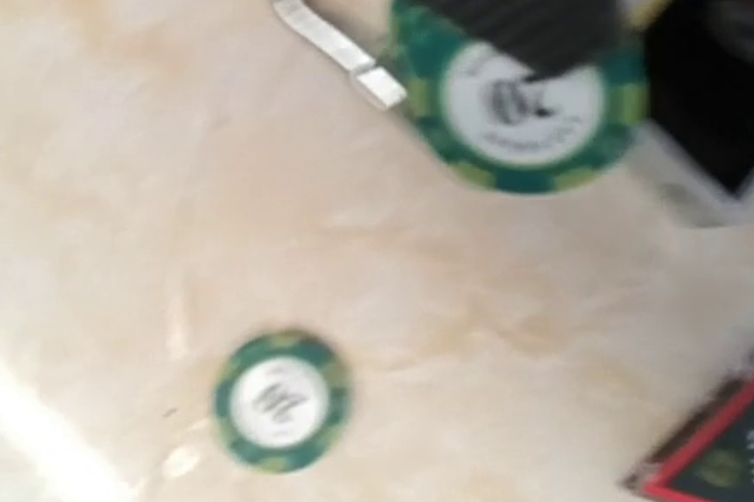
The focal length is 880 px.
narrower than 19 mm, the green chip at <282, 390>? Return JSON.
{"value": false}
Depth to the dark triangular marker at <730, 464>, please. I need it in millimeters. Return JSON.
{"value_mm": 245}
